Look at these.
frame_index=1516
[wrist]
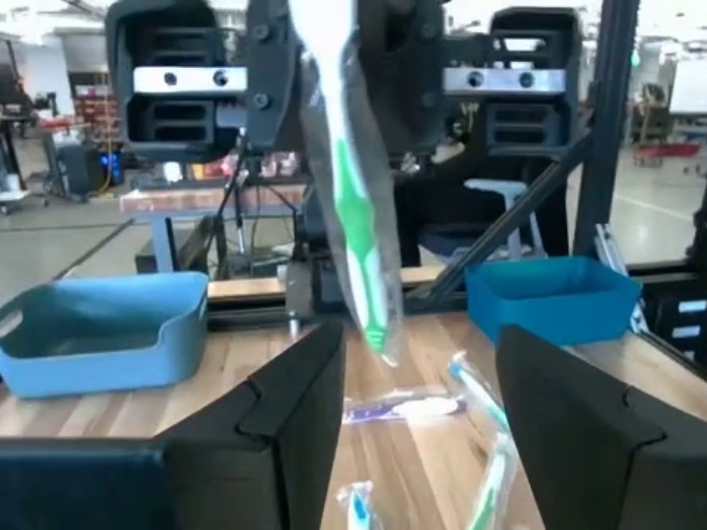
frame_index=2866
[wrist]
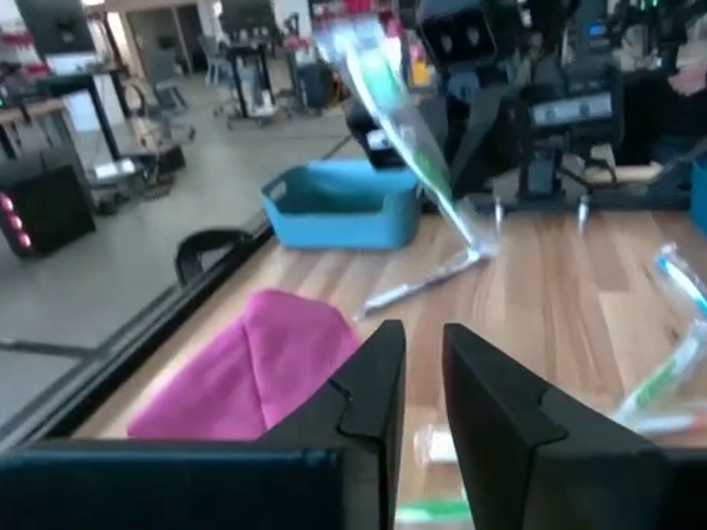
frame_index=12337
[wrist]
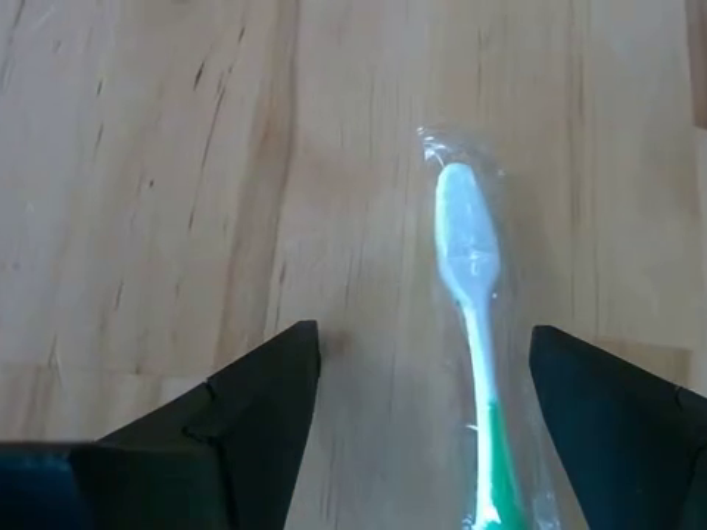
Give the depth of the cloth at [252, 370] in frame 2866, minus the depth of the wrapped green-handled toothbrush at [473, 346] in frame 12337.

11.4 in.

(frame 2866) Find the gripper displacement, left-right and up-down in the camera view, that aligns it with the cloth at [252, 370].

Left 4.6 in, down 6.3 in.

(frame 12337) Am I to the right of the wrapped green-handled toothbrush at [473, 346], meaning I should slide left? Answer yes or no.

No.

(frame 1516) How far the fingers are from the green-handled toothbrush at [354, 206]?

2.3 in.

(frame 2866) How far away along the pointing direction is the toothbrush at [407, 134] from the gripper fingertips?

5.7 in.

